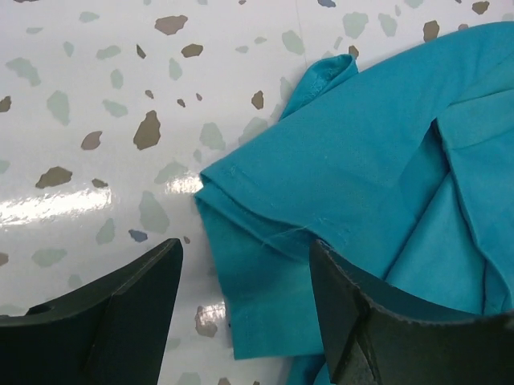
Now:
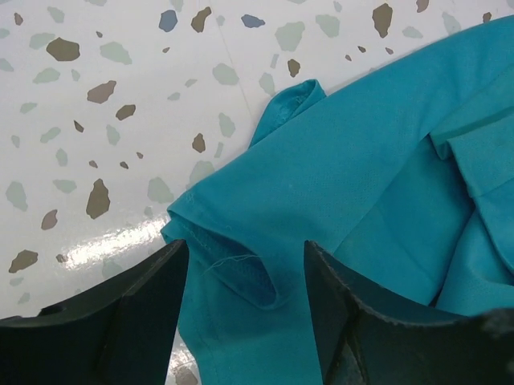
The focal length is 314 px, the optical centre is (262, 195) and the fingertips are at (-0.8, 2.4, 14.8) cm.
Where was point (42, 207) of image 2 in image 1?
[85, 125]
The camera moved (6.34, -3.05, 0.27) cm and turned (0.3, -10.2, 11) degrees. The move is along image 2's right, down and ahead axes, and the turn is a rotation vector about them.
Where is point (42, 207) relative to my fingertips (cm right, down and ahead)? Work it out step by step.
Same point in image 1: (85, 125)
Lens distortion: small
Corrected for the turn = (85, 125) rotated by (-0.3, 10.2, -11) degrees = (144, 159)
Disparity in x = 144 - 42 = 102 px
Pixels from centre = 144 - 262 = -118 px
Depth = (focal length * move right - pixels from centre * move ahead) / disparity = (314 * 6.34 - (-118) * 0.27) / 102 = (1990.76 - (-31.86)) / 102 = 2022.62 / 102 = 19.8 cm
Right of the camera ≈ -14.1 cm
Down from the camera ≈ 0.8 cm
Offset = (right, down, depth) - fingertips = (-14.1, 0.8, 19.8) - (-0.8, 2.4, 14.8) = (-13.3, -1.6, 5.0) cm
Between the fingers? no
